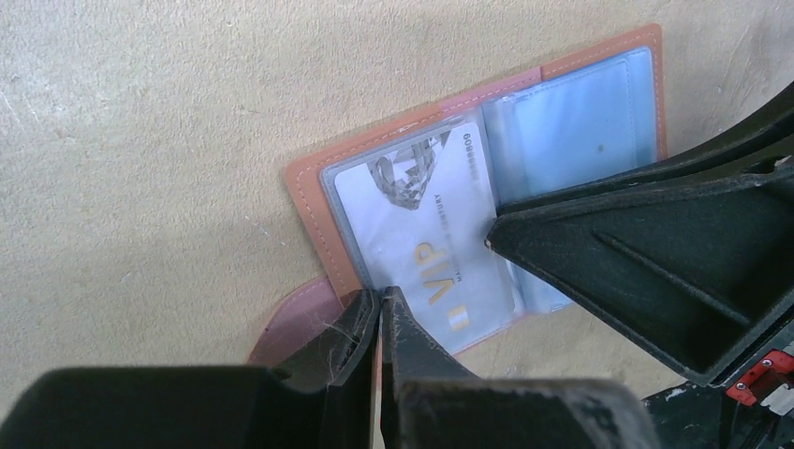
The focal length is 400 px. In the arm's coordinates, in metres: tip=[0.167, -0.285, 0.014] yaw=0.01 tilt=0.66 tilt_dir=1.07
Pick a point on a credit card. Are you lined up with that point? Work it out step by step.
Credit card: at (421, 234)
Spot straight below the gripper: (375, 287)
Offset right in the picture ≈ 0.015 m
Offset up in the picture ≈ 0.022 m
Picture right, in the arm's axes = (cos(yaw), sin(yaw)) = (cos(0.01), sin(0.01)) = (1.000, 0.010)
Picture up, in the arm's axes = (-sin(yaw), cos(yaw)) = (-0.010, 1.000)
Move = offset right · picture right + offset up · picture up = 0.015 · (1.000, 0.010) + 0.022 · (-0.010, 1.000) = (0.015, 0.022) m
New position = tip + move = (0.167, -0.285) + (0.015, 0.022) = (0.182, -0.263) m
Distance to move = √(0.015² + 0.022²) = 0.027 m
Lined up (within 0.02 m)? 0.027 ≥ 0.02, so no
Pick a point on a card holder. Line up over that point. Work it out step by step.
Card holder: at (562, 131)
Spot straight below the gripper: (375, 287)
Offset right in the picture ≈ 0.073 m
Offset up in the picture ≈ 0.059 m
Picture right, in the arm's axes = (cos(yaw), sin(yaw)) = (cos(0.01), sin(0.01)) = (1.000, 0.010)
Picture up, in the arm's axes = (-sin(yaw), cos(yaw)) = (-0.010, 1.000)
Move = offset right · picture right + offset up · picture up = 0.073 · (1.000, 0.010) + 0.059 · (-0.010, 1.000) = (0.072, 0.060) m
New position = tip + move = (0.167, -0.285) + (0.072, 0.060) = (0.239, -0.225) m
Distance to move = √(0.072² + 0.060²) = 0.094 m
Lined up before moving (within 0.02 m)? 0.094 ≥ 0.02, so no
